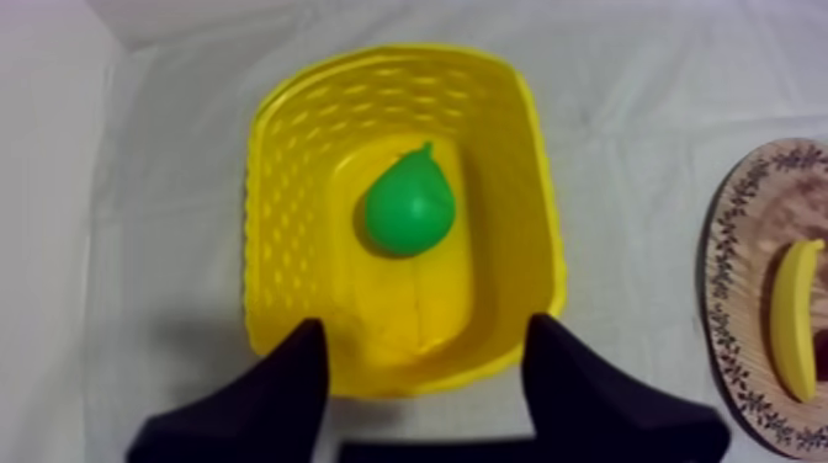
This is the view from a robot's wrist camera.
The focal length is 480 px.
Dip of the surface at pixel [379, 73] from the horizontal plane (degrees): 86
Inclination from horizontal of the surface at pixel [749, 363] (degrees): 7
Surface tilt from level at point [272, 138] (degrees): 79
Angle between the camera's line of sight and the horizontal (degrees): 72
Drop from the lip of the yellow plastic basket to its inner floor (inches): 4
